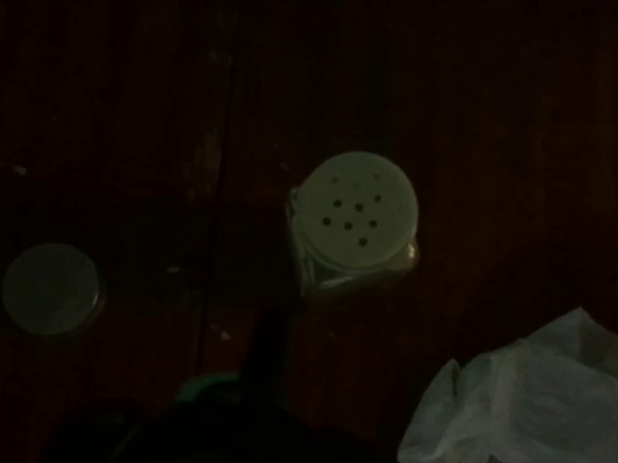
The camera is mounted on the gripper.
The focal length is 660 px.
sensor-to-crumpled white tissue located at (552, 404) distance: 312 mm
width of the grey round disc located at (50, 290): 44 mm
